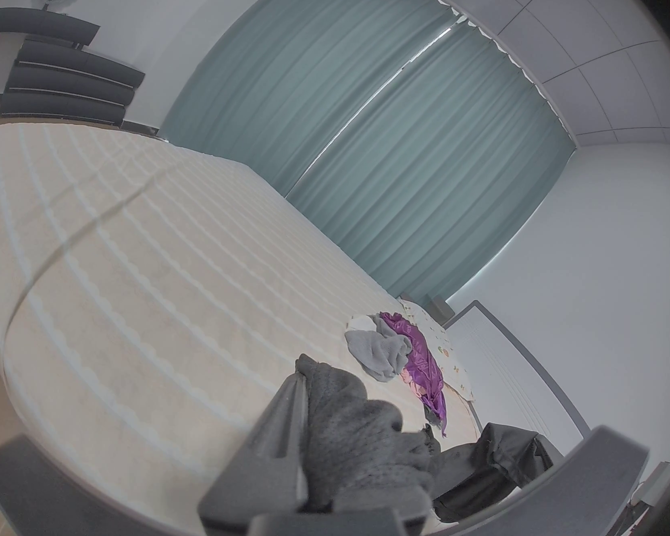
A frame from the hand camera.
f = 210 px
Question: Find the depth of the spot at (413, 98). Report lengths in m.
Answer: 1.335 m

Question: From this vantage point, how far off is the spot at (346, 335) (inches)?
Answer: 22.8 in

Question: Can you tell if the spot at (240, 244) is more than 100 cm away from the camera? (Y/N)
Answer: N

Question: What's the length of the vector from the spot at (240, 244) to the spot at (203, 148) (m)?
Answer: 1.773 m

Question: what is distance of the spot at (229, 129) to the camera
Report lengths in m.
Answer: 1.503 m

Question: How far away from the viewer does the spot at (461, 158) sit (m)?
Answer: 1.454 m

